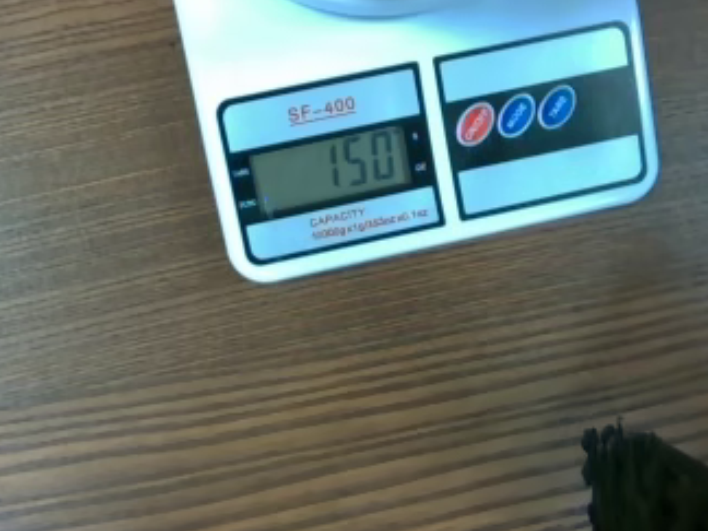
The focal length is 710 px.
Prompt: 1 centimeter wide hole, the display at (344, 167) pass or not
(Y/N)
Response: N.

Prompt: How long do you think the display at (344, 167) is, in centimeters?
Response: About 5.1 centimeters.

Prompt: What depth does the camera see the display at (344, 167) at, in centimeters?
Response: About 23.6 centimeters.

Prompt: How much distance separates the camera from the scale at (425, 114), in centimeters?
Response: About 23.6 centimeters.

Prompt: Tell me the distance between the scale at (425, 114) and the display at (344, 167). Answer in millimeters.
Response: About 32 millimeters.

